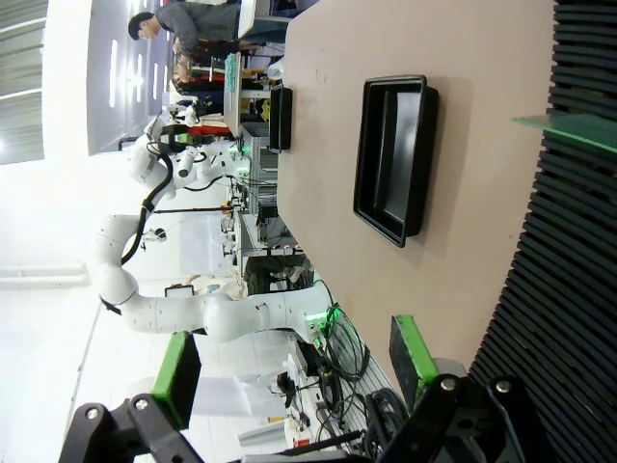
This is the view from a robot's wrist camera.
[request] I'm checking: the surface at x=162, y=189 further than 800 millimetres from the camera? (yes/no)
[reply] Yes.
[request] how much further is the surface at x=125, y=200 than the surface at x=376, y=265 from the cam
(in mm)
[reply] 3313
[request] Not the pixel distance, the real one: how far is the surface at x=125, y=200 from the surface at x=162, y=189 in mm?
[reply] 3322
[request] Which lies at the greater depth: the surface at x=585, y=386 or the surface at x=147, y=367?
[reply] surface at x=147, y=367
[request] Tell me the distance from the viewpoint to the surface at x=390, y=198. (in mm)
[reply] 453
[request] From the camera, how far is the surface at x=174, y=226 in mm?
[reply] 3039
